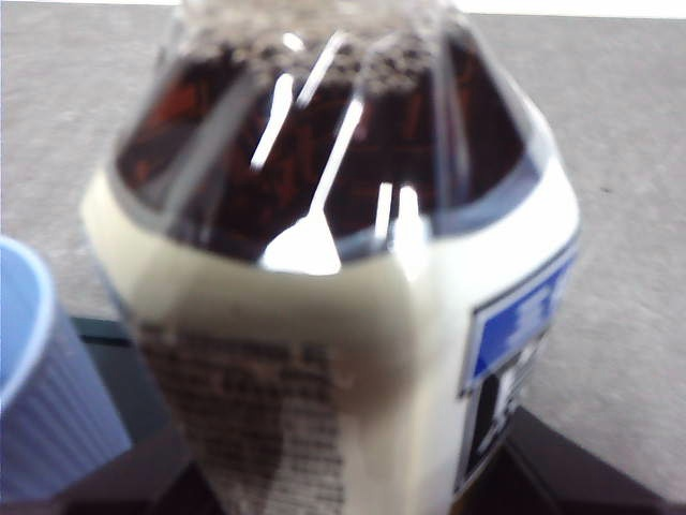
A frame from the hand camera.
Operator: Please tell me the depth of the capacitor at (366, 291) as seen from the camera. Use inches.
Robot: Not visible
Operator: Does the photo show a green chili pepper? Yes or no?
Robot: No
